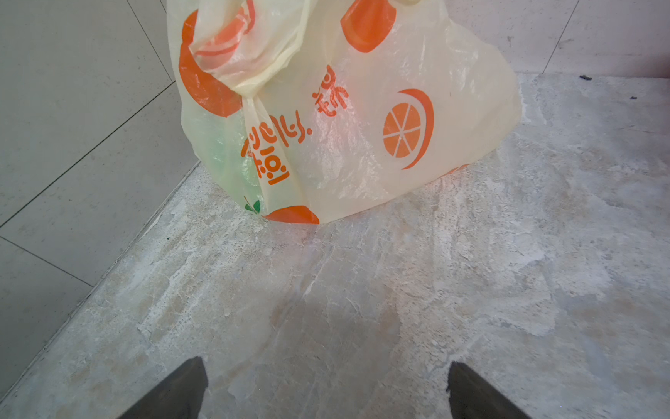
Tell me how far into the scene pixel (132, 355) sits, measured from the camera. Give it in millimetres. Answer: 165 mm
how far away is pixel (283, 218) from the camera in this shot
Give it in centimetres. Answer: 19.4 cm
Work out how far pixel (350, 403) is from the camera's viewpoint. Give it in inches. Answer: 5.5 in
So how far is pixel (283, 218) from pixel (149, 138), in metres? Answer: 0.186 m
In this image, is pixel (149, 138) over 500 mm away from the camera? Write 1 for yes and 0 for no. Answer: 0
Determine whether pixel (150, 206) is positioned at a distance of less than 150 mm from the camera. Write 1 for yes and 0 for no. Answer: 0
